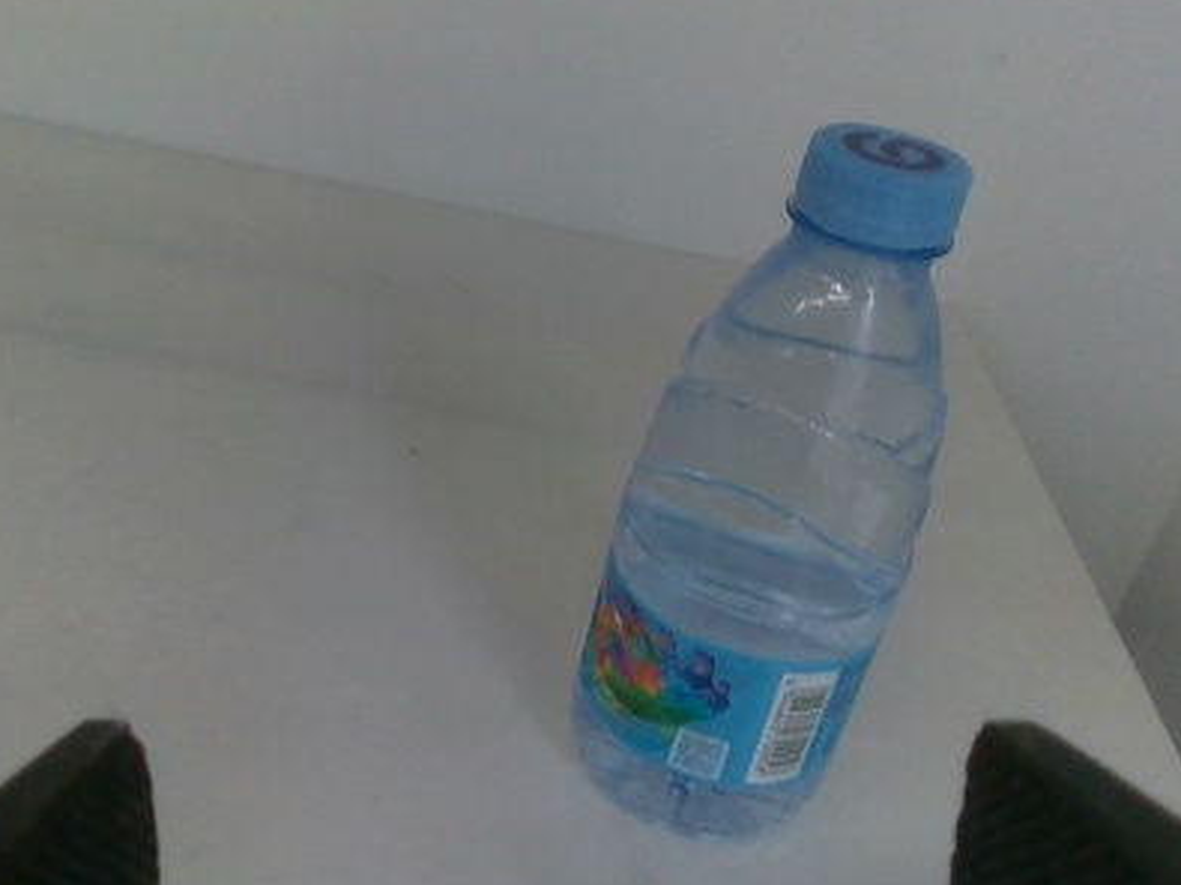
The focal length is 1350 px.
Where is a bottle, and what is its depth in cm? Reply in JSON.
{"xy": [775, 497], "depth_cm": 26.6}
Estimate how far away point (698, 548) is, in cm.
27.6
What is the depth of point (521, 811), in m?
0.318
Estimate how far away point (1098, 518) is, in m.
0.676
